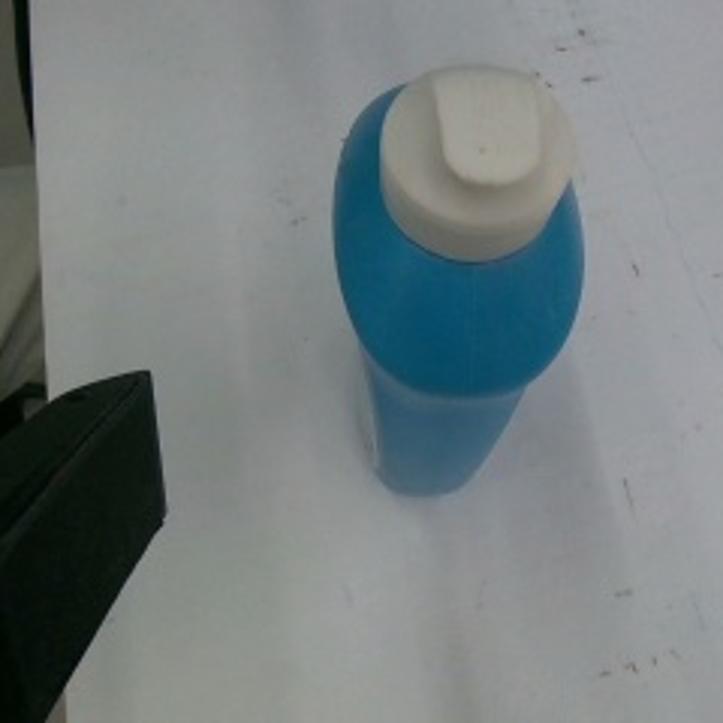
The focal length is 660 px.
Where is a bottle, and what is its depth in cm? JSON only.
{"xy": [453, 197], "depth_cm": 10.1}
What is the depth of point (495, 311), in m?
0.122
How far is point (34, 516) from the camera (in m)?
0.065
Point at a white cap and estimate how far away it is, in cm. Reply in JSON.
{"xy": [477, 134], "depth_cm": 9.8}
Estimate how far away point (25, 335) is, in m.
0.471
